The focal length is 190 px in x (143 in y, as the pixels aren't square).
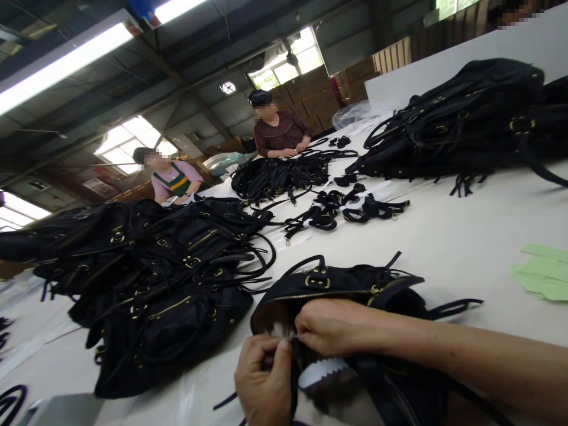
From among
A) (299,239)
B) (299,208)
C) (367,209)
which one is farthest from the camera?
(299,208)

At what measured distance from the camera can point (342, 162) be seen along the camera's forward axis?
3.223 feet

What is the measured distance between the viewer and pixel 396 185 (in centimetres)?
60.1

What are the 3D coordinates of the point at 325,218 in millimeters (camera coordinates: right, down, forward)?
(122, 24, 544)

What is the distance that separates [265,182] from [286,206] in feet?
0.901

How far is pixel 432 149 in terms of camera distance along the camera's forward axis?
1.446 ft

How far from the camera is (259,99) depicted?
51.83 inches

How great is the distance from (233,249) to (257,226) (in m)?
0.134

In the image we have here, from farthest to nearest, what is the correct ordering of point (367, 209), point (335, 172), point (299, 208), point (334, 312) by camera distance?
point (335, 172) → point (299, 208) → point (367, 209) → point (334, 312)

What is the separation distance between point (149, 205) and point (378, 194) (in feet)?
2.468

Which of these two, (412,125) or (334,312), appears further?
(412,125)

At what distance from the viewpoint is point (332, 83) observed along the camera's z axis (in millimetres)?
3692

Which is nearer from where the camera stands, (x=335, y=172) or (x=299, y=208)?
(x=299, y=208)

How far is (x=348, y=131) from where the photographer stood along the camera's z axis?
133.9 centimetres

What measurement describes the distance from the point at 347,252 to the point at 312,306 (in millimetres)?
214

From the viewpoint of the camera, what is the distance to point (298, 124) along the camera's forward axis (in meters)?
1.545

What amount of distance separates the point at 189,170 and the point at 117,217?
1168mm

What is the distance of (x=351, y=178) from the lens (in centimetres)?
74.1

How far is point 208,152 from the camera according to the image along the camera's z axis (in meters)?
7.214

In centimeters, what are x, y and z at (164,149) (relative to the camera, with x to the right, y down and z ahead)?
(-468.5, -329.9, 725.6)

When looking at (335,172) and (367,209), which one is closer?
(367,209)

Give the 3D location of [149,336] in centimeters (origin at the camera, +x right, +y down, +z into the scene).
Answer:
(-29.1, 35.3, 40.0)

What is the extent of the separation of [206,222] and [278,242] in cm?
25.7
